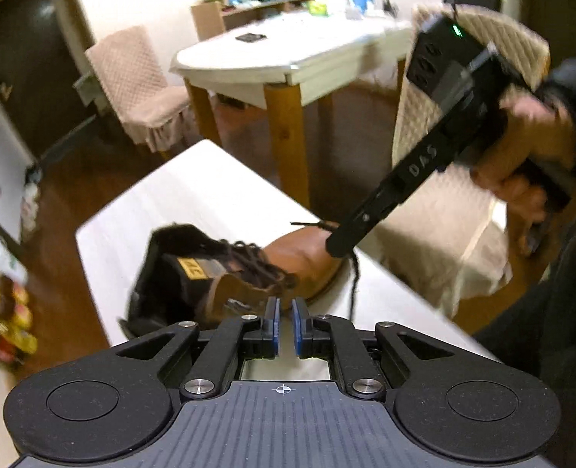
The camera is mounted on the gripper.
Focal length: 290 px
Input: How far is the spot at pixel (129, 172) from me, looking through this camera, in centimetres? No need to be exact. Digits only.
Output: 171
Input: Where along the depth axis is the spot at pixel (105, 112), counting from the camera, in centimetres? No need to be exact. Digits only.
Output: 252
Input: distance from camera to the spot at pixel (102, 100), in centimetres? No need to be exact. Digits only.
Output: 238
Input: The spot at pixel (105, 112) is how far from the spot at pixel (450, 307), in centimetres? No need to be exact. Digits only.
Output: 350
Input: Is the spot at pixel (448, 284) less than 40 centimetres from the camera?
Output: nope
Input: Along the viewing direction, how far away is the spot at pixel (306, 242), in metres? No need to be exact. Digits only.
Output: 0.36
